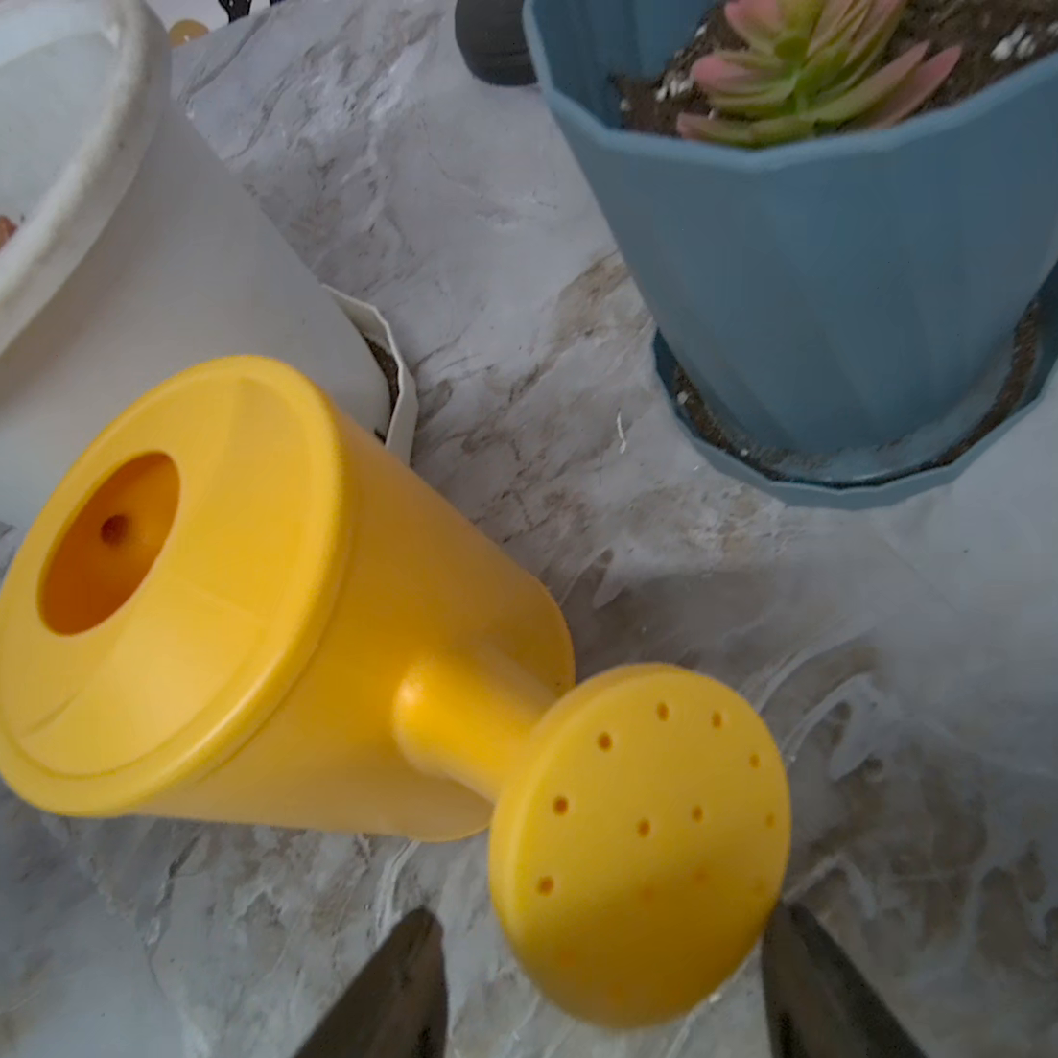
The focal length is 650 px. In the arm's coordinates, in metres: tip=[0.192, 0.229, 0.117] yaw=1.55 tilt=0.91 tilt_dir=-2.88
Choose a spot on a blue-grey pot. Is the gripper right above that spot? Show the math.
Blue-grey pot: at (843, 266)
Where the gripper would land: (612, 939)
Offset right in the picture ≈ 0.046 m
Offset up in the picture ≈ 0.113 m
Picture right, in the arm's axes = (cos(yaw), sin(yaw)) = (cos(1.55), sin(1.55)) = (0.021, 1.000)
Picture up, in the arm's axes = (-sin(yaw), cos(yaw)) = (-1.000, 0.021)
Move = offset right × picture right + offset up × picture up = 0.046 × (0.021, 1.000) + 0.113 × (-1.000, 0.021) = (-0.112, 0.048) m
New position = tip + move = (0.192, 0.229) + (-0.112, 0.048) = (0.080, 0.277) m
Distance to move = √((-0.112)² + 0.048²) = 0.122 m
Lined up (within 0.02 m)? 0.122 ≥ 0.02, so no
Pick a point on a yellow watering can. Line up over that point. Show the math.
Yellow watering can: at (273, 645)
Where the gripper would land: (612, 939)
Offset right in the picture ≈ -0.056 m
Offset up in the picture ≈ 0.041 m
Picture right, in the arm's axes = (cos(yaw), sin(yaw)) = (cos(1.55), sin(1.55)) = (0.021, 1.000)
Picture up, in the arm's axes = (-sin(yaw), cos(yaw)) = (-1.000, 0.021)
Move = offset right × picture right + offset up × picture up = -0.056 × (0.021, 1.000) + 0.041 × (-1.000, 0.021) = (-0.042, -0.055) m
New position = tip + move = (0.192, 0.229) + (-0.042, -0.055) = (0.150, 0.174) m
Distance to move = √((-0.042)² + (-0.055)²) = 0.069 m
Lined up already (within 0.02 m)? 0.069 ≥ 0.02, so no
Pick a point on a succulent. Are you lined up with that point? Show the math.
Succulent: at (805, 82)
Where the gripper would land: (612, 939)
Offset right in the picture ≈ 0.044 m
Offset up in the picture ≈ 0.175 m
Picture right, in the arm's axes = (cos(yaw), sin(yaw)) = (cos(1.55), sin(1.55)) = (0.021, 1.000)
Picture up, in the arm's axes = (-sin(yaw), cos(yaw)) = (-1.000, 0.021)
Move = offset right × picture right + offset up × picture up = 0.044 × (0.021, 1.000) + 0.175 × (-1.000, 0.021) = (-0.174, 0.048) m
New position = tip + move = (0.192, 0.229) + (-0.174, 0.048) = (0.018, 0.277) m
Distance to move = √((-0.174)² + 0.048²) = 0.180 m
Lined up (within 0.02 m)? 0.180 ≥ 0.02, so no
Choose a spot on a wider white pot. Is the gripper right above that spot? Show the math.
Wider white pot: at (146, 273)
Where the gripper would land: (612, 939)
Offset right in the picture ≈ -0.129 m
Offset up in the picture ≈ 0.146 m
Picture right, in the arm's axes = (cos(yaw), sin(yaw)) = (cos(1.55), sin(1.55)) = (0.021, 1.000)
Picture up, in the arm's axes = (-sin(yaw), cos(yaw)) = (-1.000, 0.021)
Move = offset right × picture right + offset up × picture up = -0.129 × (0.021, 1.000) + 0.146 × (-1.000, 0.021) = (-0.149, -0.126) m
New position = tip + move = (0.192, 0.229) + (-0.149, -0.126) = (0.043, 0.103) m
Distance to move = √((-0.149)² + (-0.126)²) = 0.195 m
Lined up (within 0.02 m)? 0.195 ≥ 0.02, so no
